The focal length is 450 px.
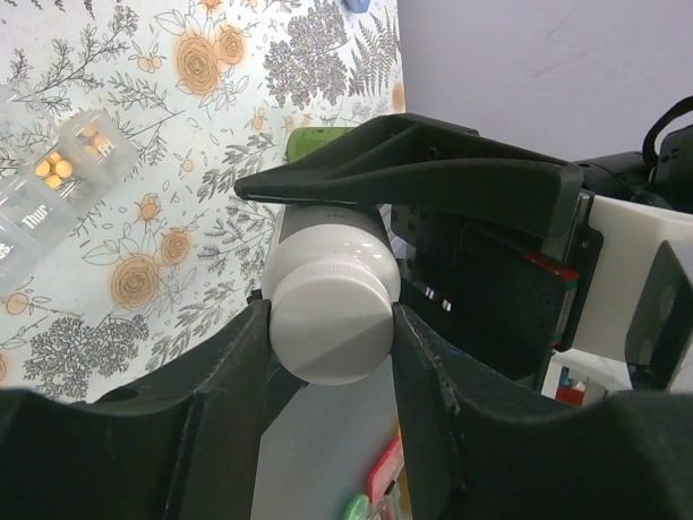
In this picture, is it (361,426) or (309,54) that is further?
(361,426)

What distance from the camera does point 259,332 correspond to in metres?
0.119

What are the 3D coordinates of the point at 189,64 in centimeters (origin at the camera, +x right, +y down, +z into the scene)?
(-11.9, -14.8, 33.0)

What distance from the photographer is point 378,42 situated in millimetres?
567

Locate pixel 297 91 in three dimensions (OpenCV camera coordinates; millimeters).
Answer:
(-50, -169, 443)

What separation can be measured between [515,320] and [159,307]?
0.272 m

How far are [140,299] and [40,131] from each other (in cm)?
13.1

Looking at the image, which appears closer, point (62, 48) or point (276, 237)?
point (276, 237)

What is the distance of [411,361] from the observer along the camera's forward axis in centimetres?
10.3

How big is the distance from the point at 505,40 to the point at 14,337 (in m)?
0.625

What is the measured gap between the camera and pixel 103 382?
1.013ft

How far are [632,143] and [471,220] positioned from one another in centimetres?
52.8

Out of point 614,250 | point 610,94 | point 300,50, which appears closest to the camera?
point 614,250

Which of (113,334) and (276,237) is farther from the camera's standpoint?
(113,334)

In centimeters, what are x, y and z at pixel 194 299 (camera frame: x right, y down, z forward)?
(-12.8, 3.3, 37.0)

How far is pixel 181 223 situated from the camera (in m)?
0.347

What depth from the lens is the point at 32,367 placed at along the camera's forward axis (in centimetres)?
26.6

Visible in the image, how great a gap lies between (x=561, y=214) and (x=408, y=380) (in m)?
0.070

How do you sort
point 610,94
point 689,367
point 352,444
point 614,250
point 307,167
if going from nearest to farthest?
point 689,367, point 614,250, point 307,167, point 610,94, point 352,444

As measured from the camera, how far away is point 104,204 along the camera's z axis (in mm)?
290

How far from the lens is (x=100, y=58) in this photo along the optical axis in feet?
0.895

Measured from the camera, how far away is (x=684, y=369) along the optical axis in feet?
0.347
